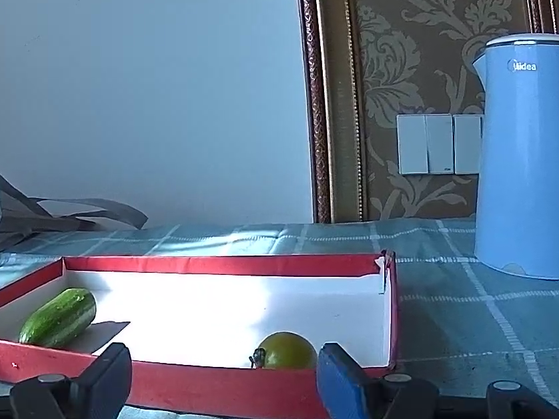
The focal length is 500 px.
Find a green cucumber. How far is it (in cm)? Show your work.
Pixel: (68, 315)
Edge pixels: (45, 303), (71, 340)
Apparent size = √((71 - 45)² + (340 - 303)²) = 45 px
True size ≈ 3.3 cm
Distance from the camera = focal length · true size / apparent size = 500 · 3.3 / 45 = 36.7 cm
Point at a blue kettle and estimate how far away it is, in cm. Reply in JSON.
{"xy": [549, 201], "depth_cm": 39.2}
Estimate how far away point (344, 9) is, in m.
0.668
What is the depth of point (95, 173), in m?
0.877
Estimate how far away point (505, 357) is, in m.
0.280
